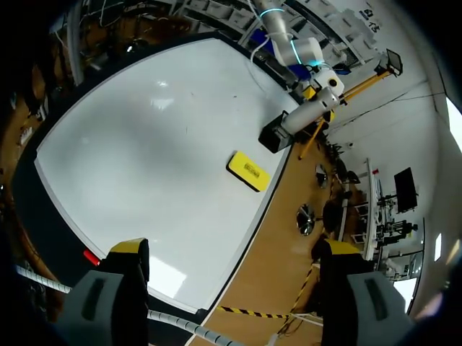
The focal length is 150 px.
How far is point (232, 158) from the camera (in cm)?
38.0
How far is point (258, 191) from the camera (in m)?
0.37
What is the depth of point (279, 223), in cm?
140.6
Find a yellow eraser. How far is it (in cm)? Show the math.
Pixel: (240, 166)
Opposite edges: (232, 158), (267, 186)
Apparent size = sqrt((267 - 232)^2 + (186 - 158)^2) = 45 px
Actual size ≈ 11.2 cm
Distance from the camera = focal length * actual size / apparent size = 150 * 11.2 / 45 = 37.3 cm
